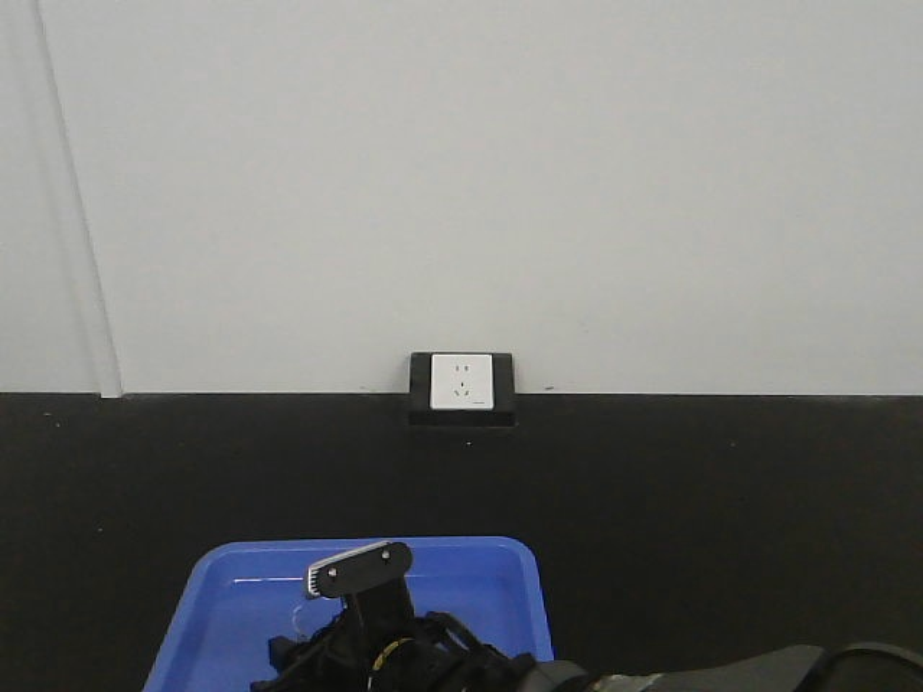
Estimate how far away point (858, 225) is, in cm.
94.7
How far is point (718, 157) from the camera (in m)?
0.916
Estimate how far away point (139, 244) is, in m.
0.965
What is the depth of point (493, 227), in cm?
94.6
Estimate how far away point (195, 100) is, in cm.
88.3
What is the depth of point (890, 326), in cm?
100.8
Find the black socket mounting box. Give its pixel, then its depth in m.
(446, 389), 0.972 m
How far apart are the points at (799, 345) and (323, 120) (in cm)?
73.5
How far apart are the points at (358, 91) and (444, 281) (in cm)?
27.1
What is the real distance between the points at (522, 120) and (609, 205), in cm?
16.0
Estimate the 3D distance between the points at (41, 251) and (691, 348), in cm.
91.0
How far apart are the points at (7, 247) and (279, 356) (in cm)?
38.3
